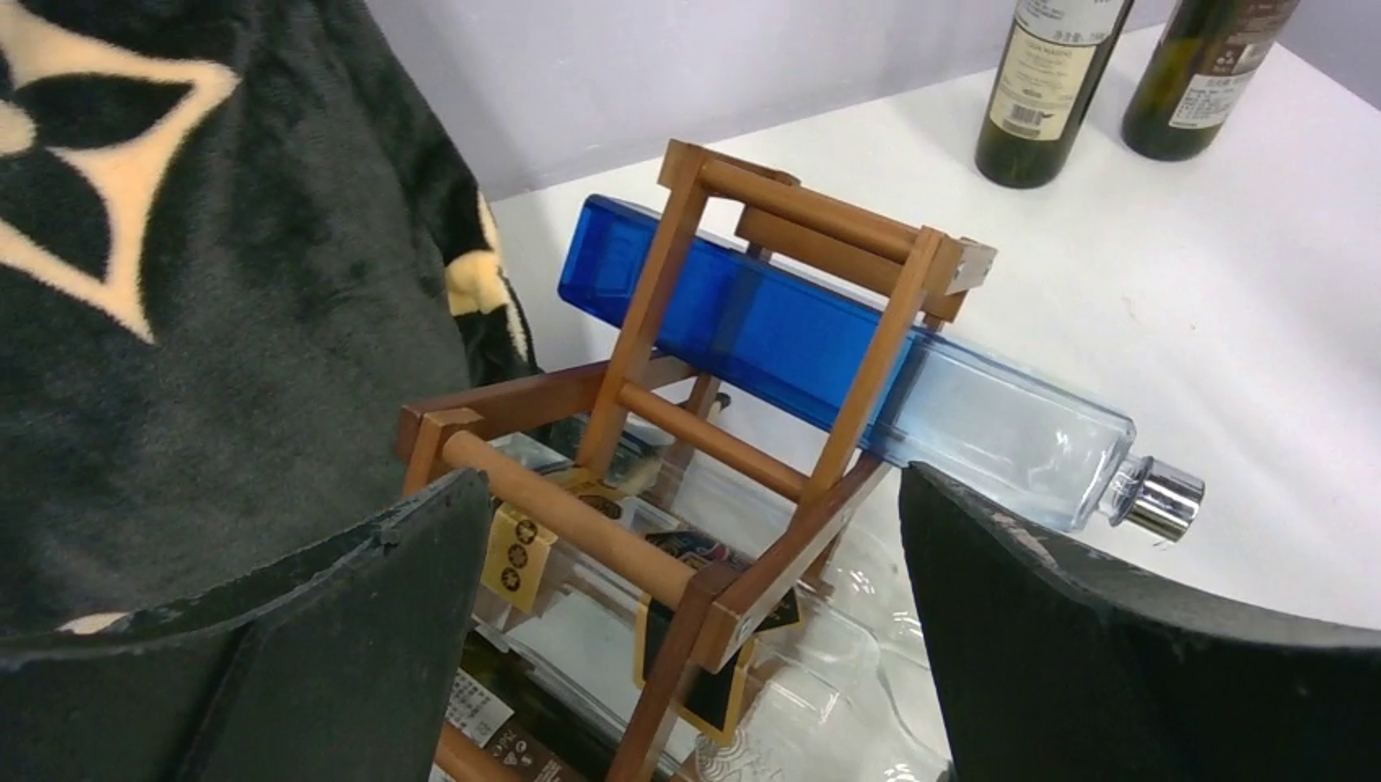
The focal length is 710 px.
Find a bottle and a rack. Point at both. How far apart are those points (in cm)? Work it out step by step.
Bottle: pixel (1062, 39), depth ≈ 48.6 cm
Rack: pixel (899, 259), depth ≈ 26.5 cm
Offset across the image ≈ 26.4 cm
Depth offset = 48.6 − 26.5 = 22.1 cm
Total distance = √(offset across the image² + depth offset²) = √(26.4² + 22.1²) = 34.4 cm
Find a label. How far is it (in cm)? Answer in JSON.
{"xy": [1235, 56], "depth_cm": 51.7}
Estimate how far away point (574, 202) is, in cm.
63.5
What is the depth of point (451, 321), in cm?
37.2
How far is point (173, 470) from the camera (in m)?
0.284
